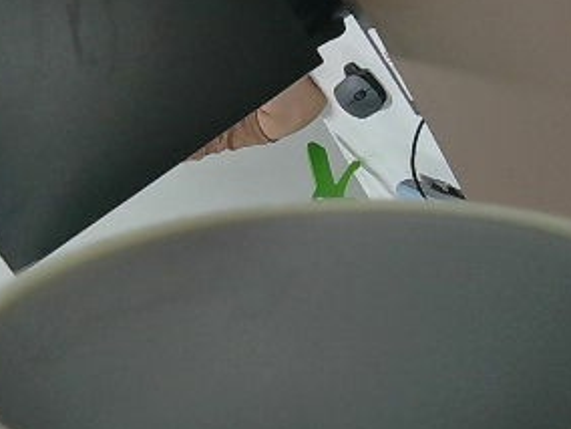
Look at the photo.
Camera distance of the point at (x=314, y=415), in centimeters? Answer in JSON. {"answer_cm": 14.4}
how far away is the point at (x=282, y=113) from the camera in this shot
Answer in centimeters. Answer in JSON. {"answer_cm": 140.4}
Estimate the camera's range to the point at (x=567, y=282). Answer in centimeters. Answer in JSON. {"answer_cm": 13.1}
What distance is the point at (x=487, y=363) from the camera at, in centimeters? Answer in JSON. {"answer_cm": 13.8}
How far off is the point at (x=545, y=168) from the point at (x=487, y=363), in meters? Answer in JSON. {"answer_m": 0.531}
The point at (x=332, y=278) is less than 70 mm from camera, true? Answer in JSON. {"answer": false}
